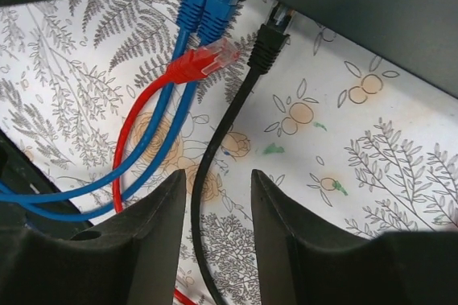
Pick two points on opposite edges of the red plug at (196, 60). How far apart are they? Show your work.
Physical size ~ 1.5 cm
Edge pixels: (191, 50), (206, 76)
Size in the image = sqrt((206 - 191)**2 + (76 - 50)**2) = 30 px
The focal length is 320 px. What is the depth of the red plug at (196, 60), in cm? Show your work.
Distance from the camera = focal length * physical size / size in the image = 320 * 1.5 / 30 = 16.0 cm
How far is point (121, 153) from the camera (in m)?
0.23
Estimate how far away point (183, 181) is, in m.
0.14
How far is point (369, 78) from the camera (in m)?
0.15
